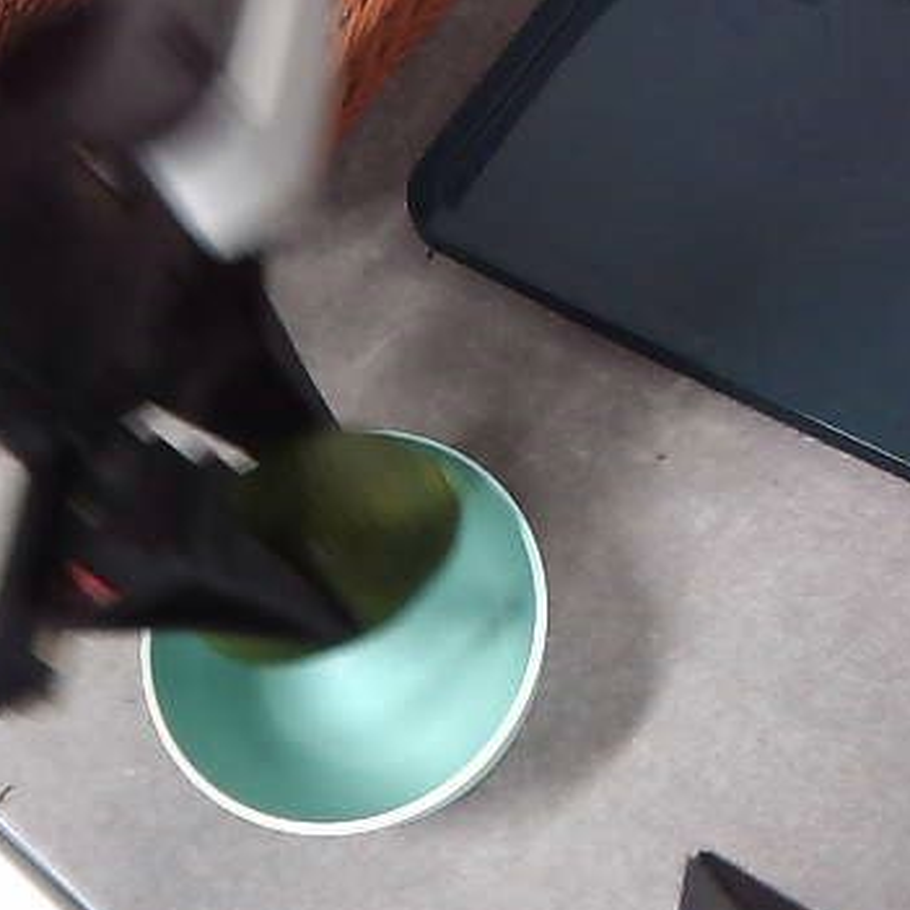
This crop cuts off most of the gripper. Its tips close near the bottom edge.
How far ahead of your fingertips is the teal bowl seen at (361, 735), counting only the way the gripper faces? No need to be exact. Don't use digits.
twenty-three centimetres
The teal bowl seen at (361, 735) — left of the gripper or not?
no
